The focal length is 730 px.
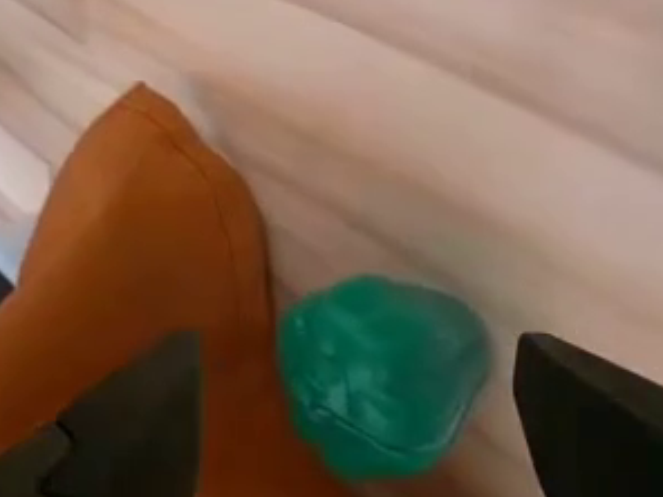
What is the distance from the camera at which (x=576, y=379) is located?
9.2cm

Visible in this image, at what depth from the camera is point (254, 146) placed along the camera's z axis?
0.237 m

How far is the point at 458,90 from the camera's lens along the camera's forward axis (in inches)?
7.13

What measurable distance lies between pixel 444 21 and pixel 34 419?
136 millimetres

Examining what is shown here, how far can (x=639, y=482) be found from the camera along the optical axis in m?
0.080

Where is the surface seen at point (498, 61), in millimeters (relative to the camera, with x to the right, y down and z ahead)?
(39, -44, 171)

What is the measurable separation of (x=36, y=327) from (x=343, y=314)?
0.242 feet

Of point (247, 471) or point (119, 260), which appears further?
point (247, 471)

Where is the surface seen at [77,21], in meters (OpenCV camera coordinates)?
(-0.100, -0.089, 0.278)

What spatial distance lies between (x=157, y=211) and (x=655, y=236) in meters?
0.132

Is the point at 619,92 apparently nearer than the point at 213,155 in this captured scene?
Yes

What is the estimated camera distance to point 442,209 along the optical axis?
0.646ft

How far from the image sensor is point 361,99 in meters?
0.201

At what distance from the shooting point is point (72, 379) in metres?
0.175

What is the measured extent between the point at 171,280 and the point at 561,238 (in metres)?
0.107

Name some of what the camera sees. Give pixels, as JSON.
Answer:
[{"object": "orange cloth", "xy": [144, 345]}]

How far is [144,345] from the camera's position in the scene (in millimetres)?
196

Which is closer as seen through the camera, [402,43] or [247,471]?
[402,43]
